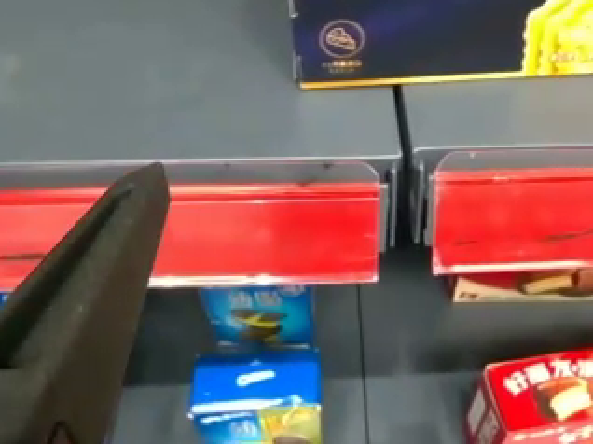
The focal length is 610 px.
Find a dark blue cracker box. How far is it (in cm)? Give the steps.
Pixel: (256, 390)
Endpoints: (190, 411), (319, 404)
Span in the image = sqrt((319 - 190)^2 + (411 - 404)^2) = 129 px
Actual span: about 9.4 cm
Depth = focal length * actual span / span in the image = 610 * 9.4 / 129 = 44.4 cm
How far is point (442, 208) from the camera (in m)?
0.215
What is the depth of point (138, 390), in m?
0.557
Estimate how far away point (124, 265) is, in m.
0.097
